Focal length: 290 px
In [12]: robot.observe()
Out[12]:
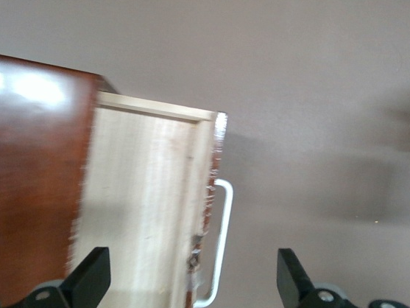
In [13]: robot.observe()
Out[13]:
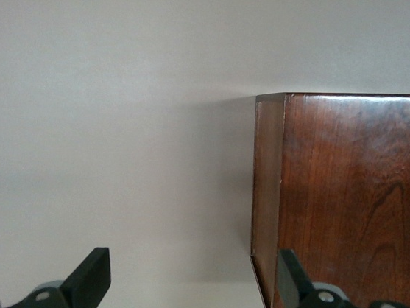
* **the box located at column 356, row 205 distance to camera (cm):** 37.6
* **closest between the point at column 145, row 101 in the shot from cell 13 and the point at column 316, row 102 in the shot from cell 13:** point at column 316, row 102 in the shot from cell 13
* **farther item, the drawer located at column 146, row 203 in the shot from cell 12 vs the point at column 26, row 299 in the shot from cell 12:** drawer located at column 146, row 203 in the shot from cell 12
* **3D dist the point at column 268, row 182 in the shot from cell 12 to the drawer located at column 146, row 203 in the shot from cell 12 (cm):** 25.4
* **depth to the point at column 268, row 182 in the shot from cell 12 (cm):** 52.7
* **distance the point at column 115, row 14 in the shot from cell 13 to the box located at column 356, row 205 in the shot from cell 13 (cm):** 52.0
